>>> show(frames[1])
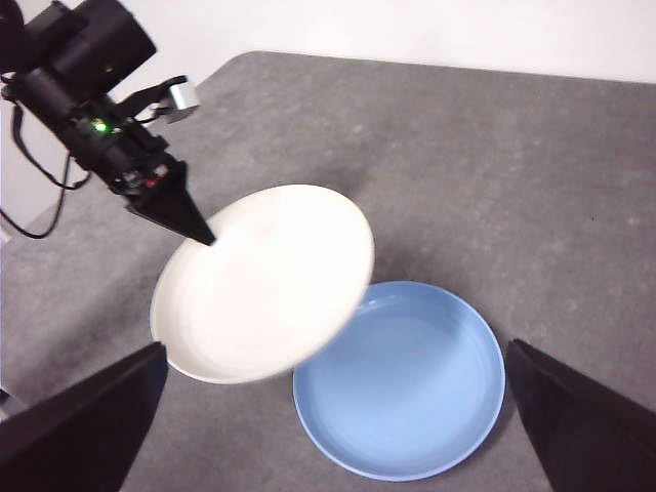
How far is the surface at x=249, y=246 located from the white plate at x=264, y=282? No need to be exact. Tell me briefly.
That's roughly 46 mm.
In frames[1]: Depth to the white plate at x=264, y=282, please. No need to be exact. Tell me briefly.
I'd say 416 mm.
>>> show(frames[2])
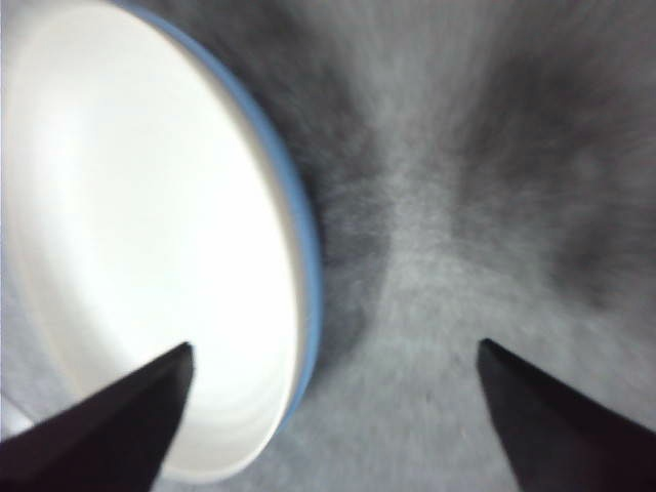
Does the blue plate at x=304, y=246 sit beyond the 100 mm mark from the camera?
yes
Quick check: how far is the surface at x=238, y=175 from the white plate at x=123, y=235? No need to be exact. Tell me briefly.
Best guess: 97 mm.
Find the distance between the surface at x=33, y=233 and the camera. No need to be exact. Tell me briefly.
It's 257 mm away.
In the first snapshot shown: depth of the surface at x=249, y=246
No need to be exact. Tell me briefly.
About 443 mm.
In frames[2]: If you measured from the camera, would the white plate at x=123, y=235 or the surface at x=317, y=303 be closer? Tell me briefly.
Should be the surface at x=317, y=303.
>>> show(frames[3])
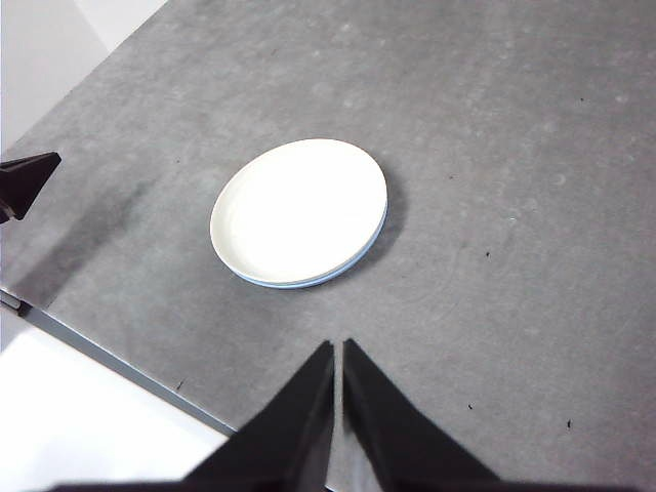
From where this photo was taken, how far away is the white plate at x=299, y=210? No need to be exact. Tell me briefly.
Close to 531 mm.
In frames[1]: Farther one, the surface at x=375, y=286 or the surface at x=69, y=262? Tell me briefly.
The more distant is the surface at x=69, y=262.
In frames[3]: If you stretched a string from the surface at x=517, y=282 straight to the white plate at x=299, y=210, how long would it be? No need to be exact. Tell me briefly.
Just about 244 mm.
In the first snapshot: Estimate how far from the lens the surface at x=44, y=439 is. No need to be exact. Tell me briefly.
Maybe 78 mm.
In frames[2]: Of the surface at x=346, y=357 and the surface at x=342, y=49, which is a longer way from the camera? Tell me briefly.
The surface at x=346, y=357 lies farther out.
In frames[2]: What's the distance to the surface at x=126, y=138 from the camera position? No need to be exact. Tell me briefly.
Roughly 212 mm.
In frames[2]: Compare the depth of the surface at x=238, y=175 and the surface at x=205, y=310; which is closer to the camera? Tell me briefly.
The surface at x=238, y=175.
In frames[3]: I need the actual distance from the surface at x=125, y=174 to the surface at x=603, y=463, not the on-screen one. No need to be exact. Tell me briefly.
~639 mm
